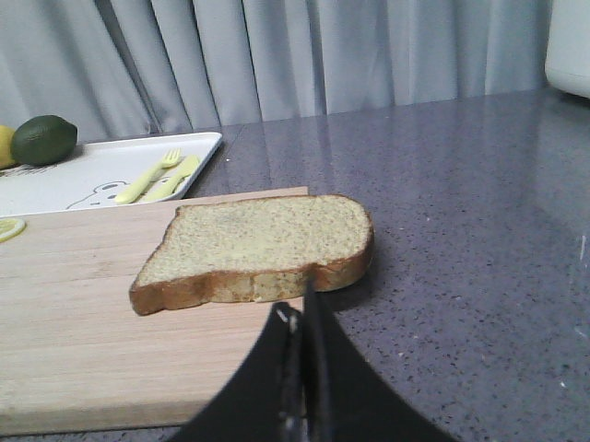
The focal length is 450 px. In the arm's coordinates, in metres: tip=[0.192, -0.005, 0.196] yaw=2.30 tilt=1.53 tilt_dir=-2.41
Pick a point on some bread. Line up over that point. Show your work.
Bread: at (259, 247)
Where the gripper would land: below the image
Gap right in the image ~ -0.030 m
Gap up in the image ~ 0.151 m
Image right, in the arm's axes = (cos(yaw), sin(yaw)) = (cos(2.30), sin(2.30)) = (-0.666, 0.746)
Image up, in the arm's axes = (-sin(yaw), cos(yaw)) = (-0.746, -0.666)
Move = gap right * image right + gap up * image up = -0.030 * (-0.666, 0.746) + 0.151 * (-0.746, -0.666) = (-0.093, -0.123) m
Target = tip + move = (0.192, -0.005) + (-0.093, -0.123) = (0.099, -0.128) m
Distance to move = sqrt((-0.093)**2 + (-0.123)**2) = 0.154 m
Lined up before moving (within 0.02 m)? 0.154 >= 0.02, so no
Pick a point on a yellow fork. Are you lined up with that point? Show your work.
Yellow fork: at (148, 176)
Where the gripper would land: below the image
Gap right in the image ~ -0.177 m
Gap up in the image ~ 0.395 m
Image right, in the arm's axes = (cos(yaw), sin(yaw)) = (cos(2.30), sin(2.30)) = (-0.666, 0.746)
Image up, in the arm's axes = (-sin(yaw), cos(yaw)) = (-0.746, -0.666)
Move = gap right * image right + gap up * image up = -0.177 * (-0.666, 0.746) + 0.395 * (-0.746, -0.666) = (-0.177, -0.395) m
Target = tip + move = (0.192, -0.005) + (-0.177, -0.395) = (0.015, -0.400) m
Distance to move = sqrt((-0.177)**2 + (-0.395)**2) = 0.433 m
Lined up (within 0.02 m)? 0.433 >= 0.02, so no
